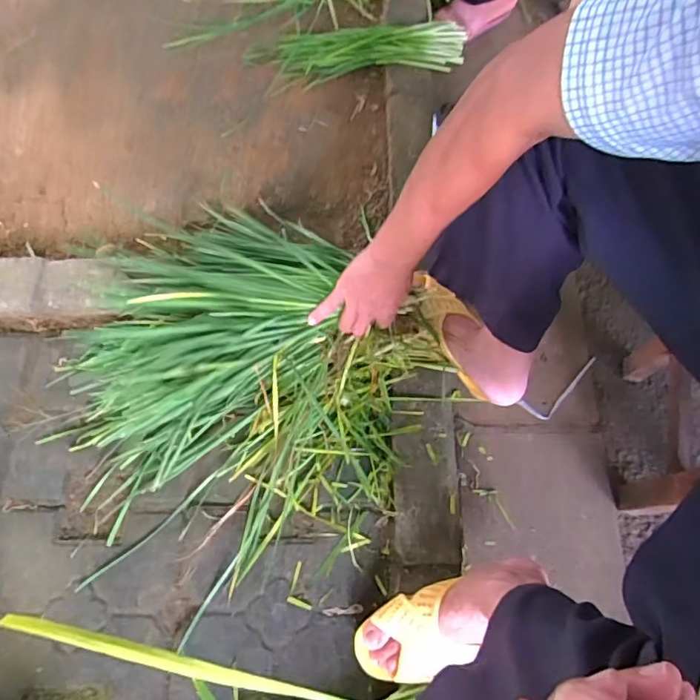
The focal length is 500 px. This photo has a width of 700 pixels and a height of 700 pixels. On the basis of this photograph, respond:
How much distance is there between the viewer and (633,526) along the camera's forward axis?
2.471 ft

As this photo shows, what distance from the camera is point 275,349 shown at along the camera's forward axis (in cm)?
63.2

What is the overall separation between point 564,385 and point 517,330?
28.5 cm

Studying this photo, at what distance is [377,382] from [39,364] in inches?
18.97

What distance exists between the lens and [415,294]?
634 mm

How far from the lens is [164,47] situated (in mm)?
924

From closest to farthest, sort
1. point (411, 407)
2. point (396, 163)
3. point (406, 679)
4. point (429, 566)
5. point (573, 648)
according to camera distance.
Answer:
point (573, 648)
point (406, 679)
point (429, 566)
point (411, 407)
point (396, 163)

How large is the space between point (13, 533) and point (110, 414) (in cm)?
18.5

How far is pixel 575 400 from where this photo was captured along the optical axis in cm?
81.6

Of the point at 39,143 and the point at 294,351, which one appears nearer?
the point at 294,351

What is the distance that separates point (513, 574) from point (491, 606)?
43mm

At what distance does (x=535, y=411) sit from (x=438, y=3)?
0.843 m

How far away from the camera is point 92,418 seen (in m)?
0.688

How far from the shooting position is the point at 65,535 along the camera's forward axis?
0.648 m

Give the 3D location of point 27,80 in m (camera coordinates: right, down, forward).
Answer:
(-0.572, -0.479, 0.895)

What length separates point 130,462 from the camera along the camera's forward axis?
2.194 feet

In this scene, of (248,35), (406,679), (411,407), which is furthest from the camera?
(248,35)

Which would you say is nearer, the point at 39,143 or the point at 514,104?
the point at 514,104

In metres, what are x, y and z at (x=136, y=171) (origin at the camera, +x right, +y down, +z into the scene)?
(-0.362, -0.302, 0.853)

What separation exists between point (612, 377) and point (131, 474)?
0.749m

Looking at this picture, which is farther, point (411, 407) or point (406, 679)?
point (411, 407)

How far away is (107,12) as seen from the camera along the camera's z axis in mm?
954

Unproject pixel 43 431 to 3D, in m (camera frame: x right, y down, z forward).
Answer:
(-0.413, 0.109, 0.678)
